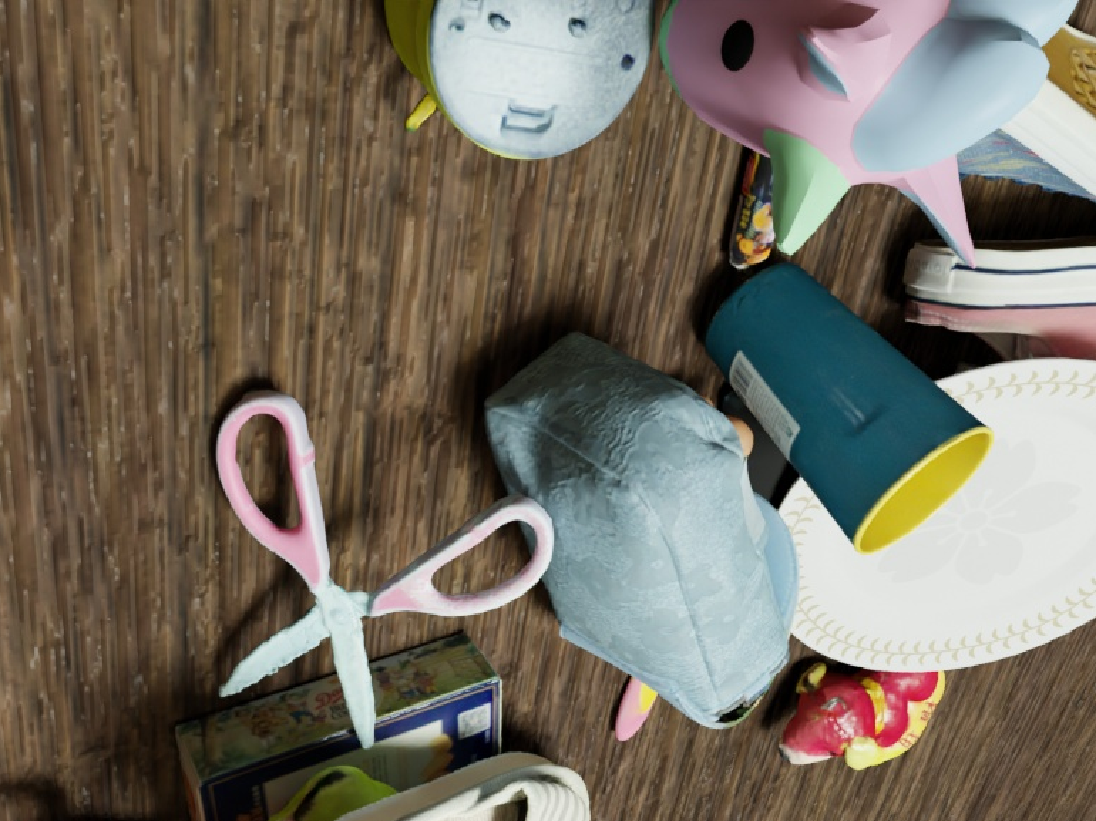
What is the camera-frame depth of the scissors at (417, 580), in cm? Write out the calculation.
Opposite edges: (219, 428), (548, 568)
Real size across the line of sight ≈ 14.5 cm
Apparent size = √((548 − 219)² + (568 − 428)²) = 358 px
Focal length ≈ 1310 px
Depth = focal length × real size / apparent size = 1310 × 14.5 / 358 = 53.1 cm
